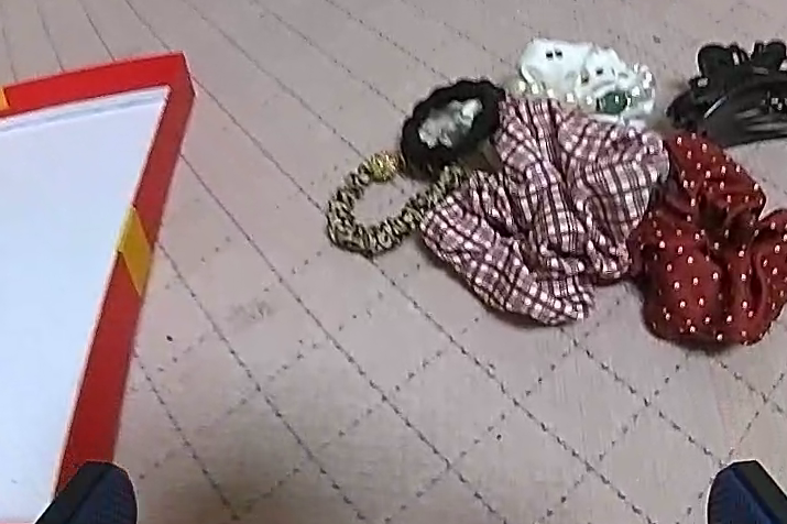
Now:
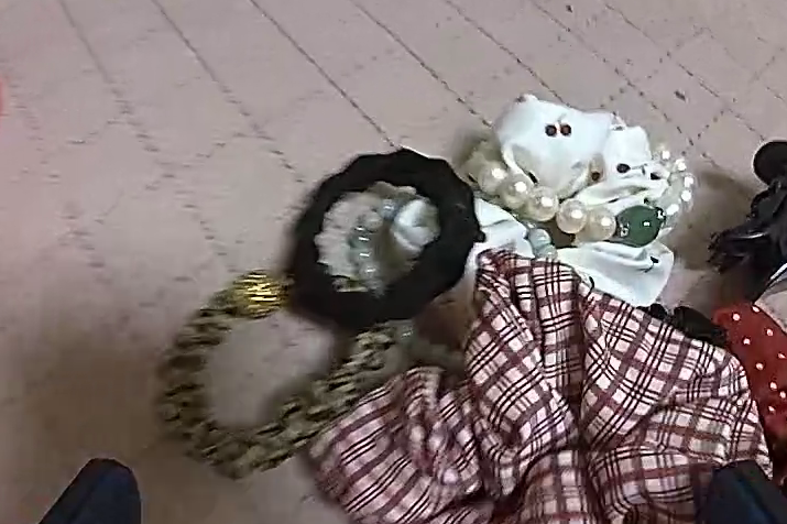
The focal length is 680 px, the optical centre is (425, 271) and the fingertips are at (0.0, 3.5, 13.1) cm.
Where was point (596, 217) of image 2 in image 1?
[583, 100]
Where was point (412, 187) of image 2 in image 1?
[470, 99]
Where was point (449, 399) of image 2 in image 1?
[492, 176]
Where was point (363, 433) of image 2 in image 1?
[449, 210]
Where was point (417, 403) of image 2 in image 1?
[474, 181]
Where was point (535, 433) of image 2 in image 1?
[536, 178]
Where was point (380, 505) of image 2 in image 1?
[459, 242]
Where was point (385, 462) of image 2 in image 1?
[461, 222]
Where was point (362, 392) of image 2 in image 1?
[447, 194]
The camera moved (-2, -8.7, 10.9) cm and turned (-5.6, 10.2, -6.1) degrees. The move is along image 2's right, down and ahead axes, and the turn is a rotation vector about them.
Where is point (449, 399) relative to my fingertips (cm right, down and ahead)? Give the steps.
Match in image 1: (492, 176)
Lens distortion: small
Corrected for the turn = (492, 176) rotated by (5.6, -10.2, 6.1) degrees = (384, 109)
Disparity in y = 109 - 399 = -290 px
Pixels from centre = 109 - 271 = -162 px
Depth = (focal length * move down - pixels from centre * move ahead) / disparity = (680 * (-8.7) - (-162) * 10.9) / (-290) = (-5916 - (-1765.8)) / (-290) = -4150.2 / (-290) = 14.3 cm
Right of the camera = (x - centre x) * depth / focal length = (449 - 425) * 14.3 / 680 = 0.5 cm
Down from the camera = (y - centre y) * depth / focal length = (399 - 271) * 14.3 / 680 = 2.7 cm
Offset = (right, down, depth) - fingertips = (0.5, 2.7, 14.3) - (0.0, 3.5, 13.1) = (0.5, -0.8, 1.2) cm
Would closing now pinch that exact spot? maybe
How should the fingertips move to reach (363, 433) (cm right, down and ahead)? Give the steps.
Match in image 1: (449, 210)
Lens distortion: small
Corrected for the turn = (449, 210) rotated by (5.6, -10.2, 6.1) degrees = (337, 138)
Disparity in y = 138 - 433 = -295 px
Pixels from centre = 138 - 271 = -133 px
Depth = (focal length * move down - pixels from centre * move ahead) / disparity = (680 * (-8.7) - (-133) * 10.9) / (-295) = (-5916 - (-1449.7)) / (-295) = -4466.3 / (-295) = 15.1 cm
Right of the camera = (x - centre x) * depth / focal length = (363 - 425) * 15.1 / 680 = -1.4 cm
Down from the camera = (y - centre y) * depth / focal length = (433 - 271) * 15.1 / 680 = 3.6 cm
Offset = (right, down, depth) - fingertips = (-1.4, 3.6, 15.1) - (0.0, 3.5, 13.1) = (-1.4, 0.1, 2.0) cm
Would closing now pinch that exact spot? no
